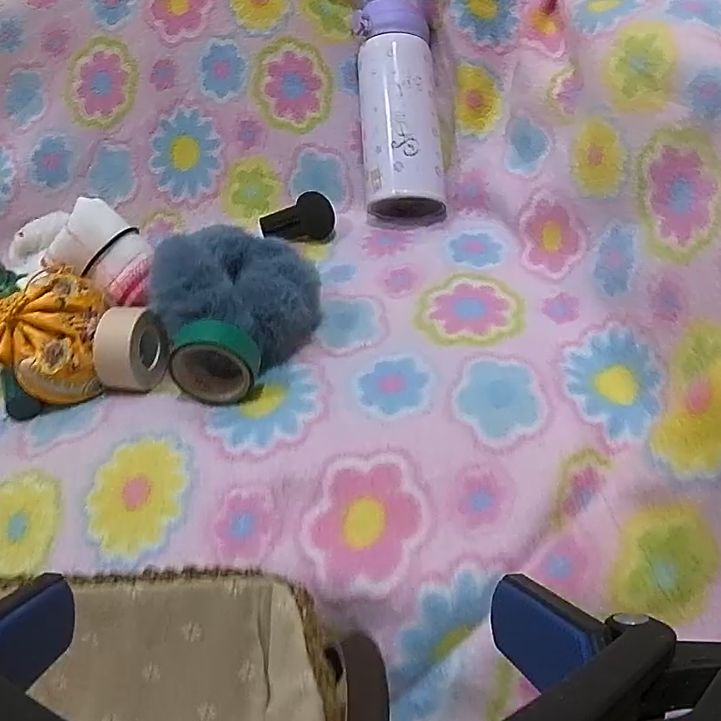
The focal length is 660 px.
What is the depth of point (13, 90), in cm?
49.9
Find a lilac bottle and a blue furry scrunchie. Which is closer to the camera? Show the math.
Lilac bottle: pixel (405, 187), depth ~ 45.7 cm
Blue furry scrunchie: pixel (239, 279), depth ~ 37.3 cm
Comparison: 37.3 < 45.7
Closer to the camera: blue furry scrunchie
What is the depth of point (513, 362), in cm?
33.3
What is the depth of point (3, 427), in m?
0.38
